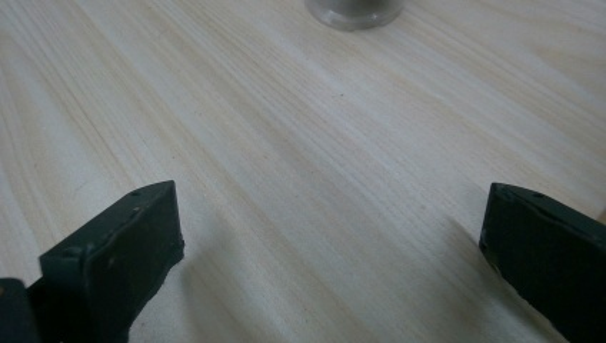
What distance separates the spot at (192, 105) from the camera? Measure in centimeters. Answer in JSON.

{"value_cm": 13.1}

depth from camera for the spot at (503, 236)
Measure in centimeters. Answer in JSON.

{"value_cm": 7.7}

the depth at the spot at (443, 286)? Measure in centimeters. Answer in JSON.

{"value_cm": 9.4}

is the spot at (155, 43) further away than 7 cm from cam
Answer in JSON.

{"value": true}

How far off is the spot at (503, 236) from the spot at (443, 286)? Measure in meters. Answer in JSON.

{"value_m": 0.027}

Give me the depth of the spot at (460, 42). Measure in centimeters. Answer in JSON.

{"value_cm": 13.9}

